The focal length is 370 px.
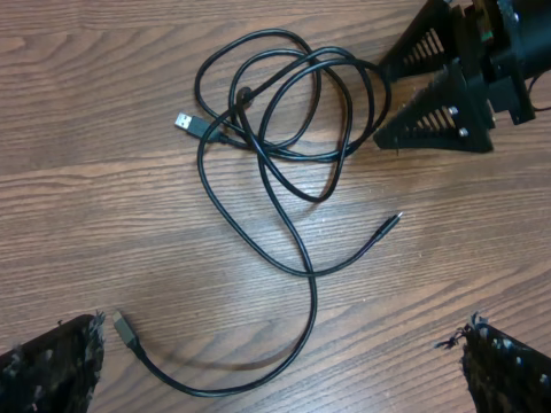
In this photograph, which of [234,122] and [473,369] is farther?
[234,122]

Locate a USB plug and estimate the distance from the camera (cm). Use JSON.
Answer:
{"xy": [193, 123], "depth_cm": 33.2}

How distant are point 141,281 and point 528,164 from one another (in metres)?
0.393

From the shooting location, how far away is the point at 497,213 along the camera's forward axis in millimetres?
361

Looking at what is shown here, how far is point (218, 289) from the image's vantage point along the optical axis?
0.319 metres

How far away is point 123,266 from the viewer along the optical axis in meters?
0.313

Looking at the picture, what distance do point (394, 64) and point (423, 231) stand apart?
0.155 m

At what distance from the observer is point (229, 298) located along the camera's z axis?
1.046 ft

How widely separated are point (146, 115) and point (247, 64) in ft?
0.342

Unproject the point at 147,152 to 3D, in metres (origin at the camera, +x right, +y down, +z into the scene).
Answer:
(-0.112, -0.048, 0.331)

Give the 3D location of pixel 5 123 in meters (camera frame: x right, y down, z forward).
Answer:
(-0.228, -0.070, 0.320)

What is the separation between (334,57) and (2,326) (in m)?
0.369

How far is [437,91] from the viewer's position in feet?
0.763

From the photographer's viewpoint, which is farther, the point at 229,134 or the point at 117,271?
the point at 229,134

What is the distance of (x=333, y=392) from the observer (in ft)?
1.038

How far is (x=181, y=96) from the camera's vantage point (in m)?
0.342

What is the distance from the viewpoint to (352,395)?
31.8 cm

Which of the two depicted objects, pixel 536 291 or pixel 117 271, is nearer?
pixel 117 271
